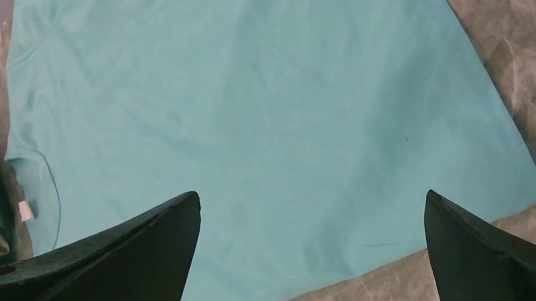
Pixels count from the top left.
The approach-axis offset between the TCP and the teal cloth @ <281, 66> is 8 in.
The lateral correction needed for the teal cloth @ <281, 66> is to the left.
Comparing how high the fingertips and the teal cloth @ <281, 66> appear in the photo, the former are lower.
